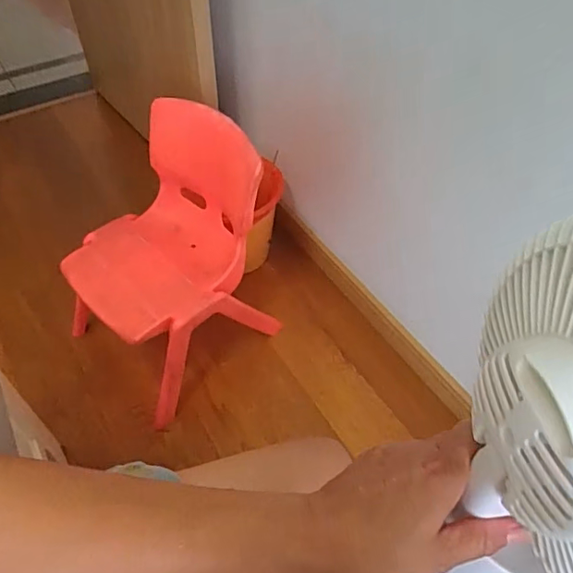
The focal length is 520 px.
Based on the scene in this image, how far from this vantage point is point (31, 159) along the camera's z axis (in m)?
1.72

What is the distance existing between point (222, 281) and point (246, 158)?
22.7cm

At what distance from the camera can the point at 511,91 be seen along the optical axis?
34.54 inches

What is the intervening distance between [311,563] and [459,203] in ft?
3.11

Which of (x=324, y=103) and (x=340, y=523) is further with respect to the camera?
(x=324, y=103)

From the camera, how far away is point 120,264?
1006 mm

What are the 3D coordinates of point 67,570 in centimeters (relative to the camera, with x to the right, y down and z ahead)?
(-11.3, 14.6, 26.9)

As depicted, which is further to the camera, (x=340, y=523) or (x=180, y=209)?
(x=180, y=209)

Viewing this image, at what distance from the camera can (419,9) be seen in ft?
2.40

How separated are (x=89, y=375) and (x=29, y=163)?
3.001ft

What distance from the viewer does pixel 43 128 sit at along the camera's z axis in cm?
177.8

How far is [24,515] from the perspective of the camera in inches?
10.57

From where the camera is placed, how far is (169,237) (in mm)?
1078

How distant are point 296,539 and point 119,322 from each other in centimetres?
71.1

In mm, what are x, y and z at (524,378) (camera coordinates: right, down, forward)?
(111, 43, 245)

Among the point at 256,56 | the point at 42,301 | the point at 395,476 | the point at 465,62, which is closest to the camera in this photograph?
the point at 395,476

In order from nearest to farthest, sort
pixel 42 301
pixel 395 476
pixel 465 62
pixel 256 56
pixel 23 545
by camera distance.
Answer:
1. pixel 23 545
2. pixel 395 476
3. pixel 465 62
4. pixel 256 56
5. pixel 42 301

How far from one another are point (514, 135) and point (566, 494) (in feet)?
2.86

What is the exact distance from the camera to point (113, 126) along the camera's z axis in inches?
69.97

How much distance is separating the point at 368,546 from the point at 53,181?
1668mm

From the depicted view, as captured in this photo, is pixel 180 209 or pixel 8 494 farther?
pixel 180 209

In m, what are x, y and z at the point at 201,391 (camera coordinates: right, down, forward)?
(-0.177, 0.218, 1.087)

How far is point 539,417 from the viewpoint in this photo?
234 mm
